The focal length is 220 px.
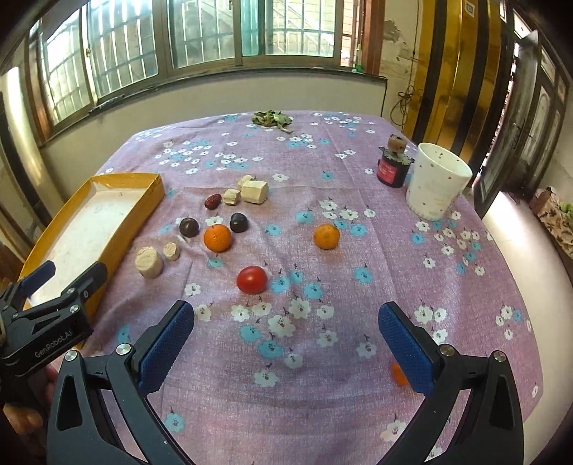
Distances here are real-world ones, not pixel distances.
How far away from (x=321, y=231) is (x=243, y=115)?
0.537 metres

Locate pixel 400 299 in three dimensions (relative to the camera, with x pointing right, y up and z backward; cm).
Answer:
(13.4, -7.1, -22.2)

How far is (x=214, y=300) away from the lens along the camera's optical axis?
0.224 metres

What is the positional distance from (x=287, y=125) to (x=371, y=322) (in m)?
0.532

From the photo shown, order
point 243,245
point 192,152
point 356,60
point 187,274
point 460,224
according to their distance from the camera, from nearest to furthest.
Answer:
1. point 187,274
2. point 243,245
3. point 460,224
4. point 192,152
5. point 356,60

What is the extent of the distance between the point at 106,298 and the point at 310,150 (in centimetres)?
46.2

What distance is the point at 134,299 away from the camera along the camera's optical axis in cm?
21.4

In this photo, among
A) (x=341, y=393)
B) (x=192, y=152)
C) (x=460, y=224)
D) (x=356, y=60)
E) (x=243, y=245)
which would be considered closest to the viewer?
(x=341, y=393)

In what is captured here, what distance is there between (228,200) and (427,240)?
0.997 feet

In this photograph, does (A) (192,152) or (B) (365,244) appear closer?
(B) (365,244)

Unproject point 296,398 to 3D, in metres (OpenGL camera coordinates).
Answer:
(0.010, -0.142, -0.158)

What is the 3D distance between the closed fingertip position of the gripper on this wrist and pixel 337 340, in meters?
0.106

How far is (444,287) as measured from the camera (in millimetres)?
227

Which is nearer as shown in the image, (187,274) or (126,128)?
(187,274)

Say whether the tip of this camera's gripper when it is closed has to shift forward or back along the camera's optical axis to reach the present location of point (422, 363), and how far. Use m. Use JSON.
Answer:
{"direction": "back", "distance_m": 0.069}

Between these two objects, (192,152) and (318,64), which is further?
(318,64)

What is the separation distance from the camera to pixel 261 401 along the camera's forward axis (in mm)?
156

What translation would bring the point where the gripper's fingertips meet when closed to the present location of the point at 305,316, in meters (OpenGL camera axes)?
(0.020, -0.044, -0.086)

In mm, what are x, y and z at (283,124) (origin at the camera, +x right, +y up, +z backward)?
(-5, 304, -530)

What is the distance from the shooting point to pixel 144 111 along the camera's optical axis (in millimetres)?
1014

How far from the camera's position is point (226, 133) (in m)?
0.521

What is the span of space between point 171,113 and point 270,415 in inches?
58.41

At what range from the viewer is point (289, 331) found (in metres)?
0.203

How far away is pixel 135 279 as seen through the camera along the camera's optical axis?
0.236m

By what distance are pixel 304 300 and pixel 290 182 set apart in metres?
0.211

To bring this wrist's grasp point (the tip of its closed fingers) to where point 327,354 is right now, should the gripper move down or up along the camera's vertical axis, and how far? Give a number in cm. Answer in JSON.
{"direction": "down", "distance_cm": 7.5}

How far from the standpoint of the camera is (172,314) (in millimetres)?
88
